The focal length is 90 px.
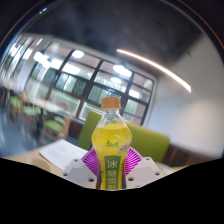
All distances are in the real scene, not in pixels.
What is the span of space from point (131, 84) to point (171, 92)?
1.522 metres

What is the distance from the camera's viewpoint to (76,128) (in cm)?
257.1

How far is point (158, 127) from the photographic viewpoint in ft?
6.858

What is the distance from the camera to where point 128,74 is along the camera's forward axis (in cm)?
303.2

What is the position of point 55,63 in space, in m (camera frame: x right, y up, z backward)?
(-2.196, 1.848, -2.414)

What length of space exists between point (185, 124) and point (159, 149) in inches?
27.93

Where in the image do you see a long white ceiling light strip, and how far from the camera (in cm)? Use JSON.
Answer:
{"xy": [158, 66], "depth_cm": 87.2}

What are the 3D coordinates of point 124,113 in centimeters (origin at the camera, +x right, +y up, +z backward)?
(41.6, -6.9, -303.0)

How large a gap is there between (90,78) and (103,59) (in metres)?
0.881

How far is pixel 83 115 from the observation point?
113.46 inches

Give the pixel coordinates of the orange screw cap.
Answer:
(111,103)

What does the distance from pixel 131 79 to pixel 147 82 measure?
0.692 metres

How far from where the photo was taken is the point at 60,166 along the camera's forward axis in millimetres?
260

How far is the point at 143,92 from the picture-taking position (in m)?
3.120

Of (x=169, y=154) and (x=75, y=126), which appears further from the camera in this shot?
(x=75, y=126)

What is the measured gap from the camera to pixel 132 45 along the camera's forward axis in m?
2.046

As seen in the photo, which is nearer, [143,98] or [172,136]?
[172,136]

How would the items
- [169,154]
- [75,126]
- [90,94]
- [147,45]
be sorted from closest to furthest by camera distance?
[169,154]
[147,45]
[75,126]
[90,94]

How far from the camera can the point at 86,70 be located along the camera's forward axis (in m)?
2.828
